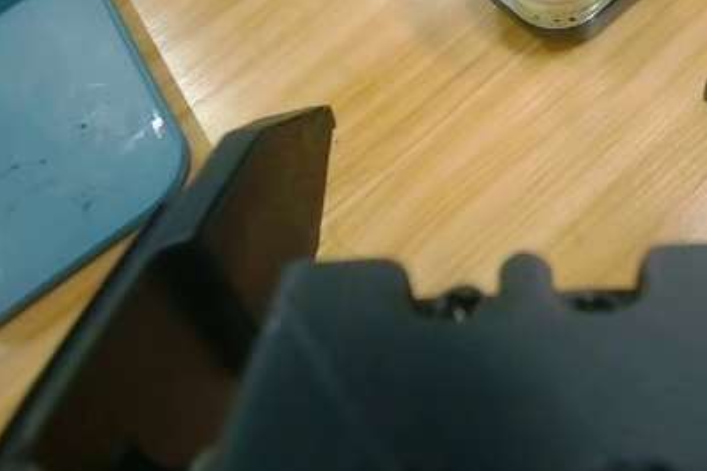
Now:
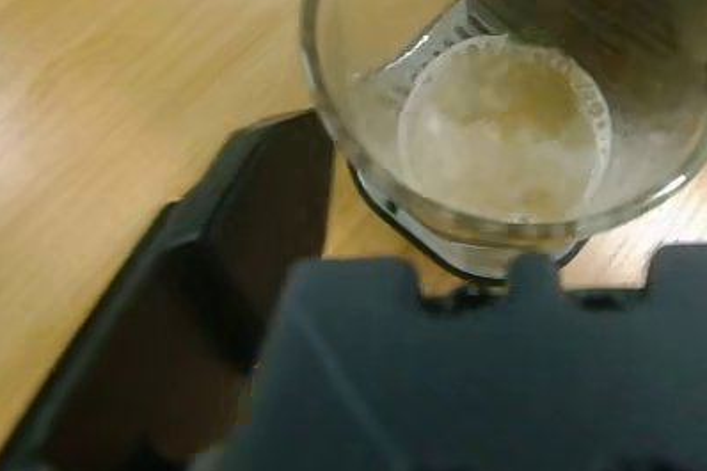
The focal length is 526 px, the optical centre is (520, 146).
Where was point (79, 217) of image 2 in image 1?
[350, 7]
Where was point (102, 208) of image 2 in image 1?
[361, 4]
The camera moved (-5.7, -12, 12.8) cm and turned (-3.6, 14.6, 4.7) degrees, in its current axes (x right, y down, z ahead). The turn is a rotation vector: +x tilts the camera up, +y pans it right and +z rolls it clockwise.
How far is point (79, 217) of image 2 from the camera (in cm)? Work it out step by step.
Match in image 1: (350, 7)
Lens distortion: small
Corrected for the turn = (350, 7) rotated by (3.6, -14.6, -4.7) degrees = (165, -28)
Parallax in y = -28 - 217 = -245 px
Pixels from centre = -28 - 146 = -174 px
Depth = (focal length * move down - pixels from centre * move ahead) / parallax = (526 * (-12) - (-174) * 12.8) / (-245) = (-6312 - (-2227.2)) / (-245) = -4084.8 / (-245) = 16.7 cm
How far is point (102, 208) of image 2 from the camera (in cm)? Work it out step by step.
Match in image 1: (361, 4)
Lens distortion: small
Corrected for the turn = (361, 4) rotated by (3.6, -14.6, -4.7) degrees = (179, -31)
Parallax in y = -31 - 208 = -239 px
Pixels from centre = -31 - 146 = -177 px
Depth = (focal length * move down - pixels from centre * move ahead) / parallax = (526 * (-12) - (-177) * 12.8) / (-239) = (-6312 - (-2265.6)) / (-239) = -4046.4 / (-239) = 16.9 cm
